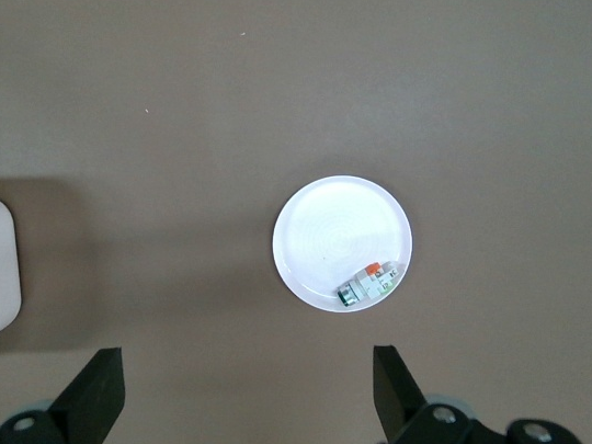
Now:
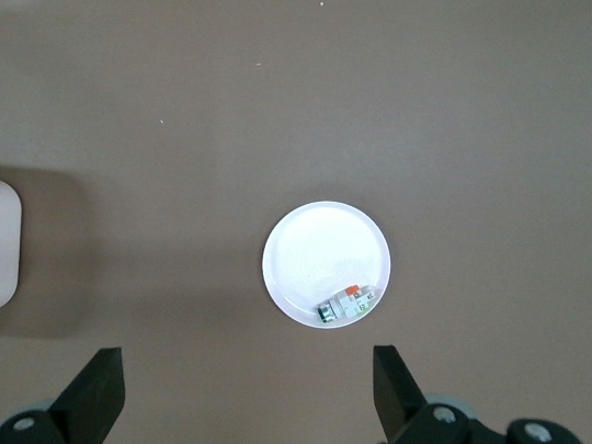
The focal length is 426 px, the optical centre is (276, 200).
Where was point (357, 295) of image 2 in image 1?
[379, 274]
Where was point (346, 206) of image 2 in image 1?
[358, 179]
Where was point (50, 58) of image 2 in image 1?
[19, 56]
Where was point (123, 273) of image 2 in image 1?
[128, 276]
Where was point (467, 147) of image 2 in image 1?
[484, 98]
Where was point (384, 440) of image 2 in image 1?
on the gripper
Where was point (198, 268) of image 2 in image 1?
[206, 262]
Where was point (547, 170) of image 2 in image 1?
[578, 113]
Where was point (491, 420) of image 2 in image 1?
[536, 389]
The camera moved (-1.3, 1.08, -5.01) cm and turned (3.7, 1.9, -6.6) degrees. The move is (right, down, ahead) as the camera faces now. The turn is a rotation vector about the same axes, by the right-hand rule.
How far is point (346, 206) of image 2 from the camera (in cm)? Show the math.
Same point in image 1: (358, 179)
Lens distortion: small
Corrected for the turn = (358, 179) rotated by (-3.7, -1.9, 6.6) degrees = (344, 215)
Parallax in y = 215 − 206 = 9 px, too small to triangulate
Depth by eye ≈ 61.6 cm
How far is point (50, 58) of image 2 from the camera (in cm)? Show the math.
Same point in image 1: (19, 56)
Lens distortion: small
Corrected for the turn = (19, 56) rotated by (-3.7, -1.9, 6.6) degrees = (22, 54)
Parallax in x = 22 − 50 = -28 px
Pixels from centre = 22 − 276 = -254 px
Depth = (focal length × move right − pixels from centre × move ahead) ÷ parallax = (426 × (-1.3) − (-254) × (-5.01)) ÷ (-28) = (-553.8 − 1272.54) ÷ (-28) = -1826.34 ÷ (-28) = 65.2 cm
